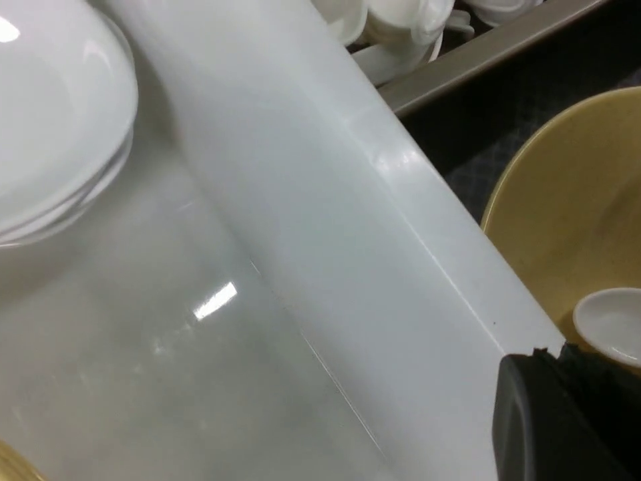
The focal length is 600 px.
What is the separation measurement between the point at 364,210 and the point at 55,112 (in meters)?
0.172

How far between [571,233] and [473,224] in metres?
0.162

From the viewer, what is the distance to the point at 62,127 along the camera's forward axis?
279mm

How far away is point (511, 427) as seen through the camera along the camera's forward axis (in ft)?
0.347

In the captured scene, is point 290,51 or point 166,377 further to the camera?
point 166,377

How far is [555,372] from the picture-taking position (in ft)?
0.343

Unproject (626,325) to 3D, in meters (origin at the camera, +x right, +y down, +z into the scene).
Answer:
(0.158, 0.044, 0.312)

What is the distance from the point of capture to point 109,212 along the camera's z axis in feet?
1.005

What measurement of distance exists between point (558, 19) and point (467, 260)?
0.164 m

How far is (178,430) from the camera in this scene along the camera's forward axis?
27.9 centimetres

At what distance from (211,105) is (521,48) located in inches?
5.48

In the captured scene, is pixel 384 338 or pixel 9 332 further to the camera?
pixel 9 332

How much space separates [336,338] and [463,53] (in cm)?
13.7

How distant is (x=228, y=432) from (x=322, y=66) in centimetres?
17.8

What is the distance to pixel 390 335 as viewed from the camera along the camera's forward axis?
218mm

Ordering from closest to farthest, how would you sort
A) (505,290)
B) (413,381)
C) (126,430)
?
(505,290) < (413,381) < (126,430)

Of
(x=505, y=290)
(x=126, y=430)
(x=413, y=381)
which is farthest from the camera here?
(x=126, y=430)

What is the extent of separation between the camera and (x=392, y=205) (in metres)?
0.176

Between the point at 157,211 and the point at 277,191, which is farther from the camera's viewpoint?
the point at 157,211

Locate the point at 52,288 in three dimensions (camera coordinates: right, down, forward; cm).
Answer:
(-12.8, 2.3, 29.0)

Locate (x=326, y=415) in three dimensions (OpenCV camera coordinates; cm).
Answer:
(0.3, 8.5, 29.2)

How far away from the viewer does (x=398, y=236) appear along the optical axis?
18.0cm

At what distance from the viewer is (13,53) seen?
0.284 metres
